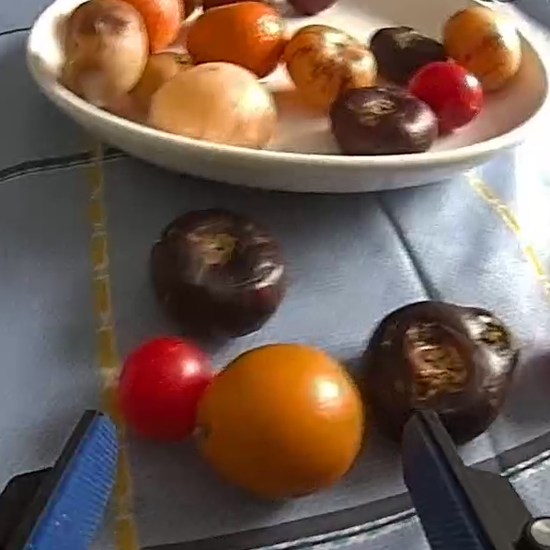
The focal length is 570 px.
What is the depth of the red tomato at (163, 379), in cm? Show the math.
True size ~ 2.7 cm
Opposite edges: (143, 437), (179, 338)
Apparent size = sqrt((179 - 143)**2 + (437 - 338)**2) = 105 px
Depth = focal length * true size / apparent size = 570 * 2.7 / 105 = 14.7 cm
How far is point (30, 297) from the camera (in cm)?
18.1
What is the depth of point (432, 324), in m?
0.153
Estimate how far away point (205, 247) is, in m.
0.167
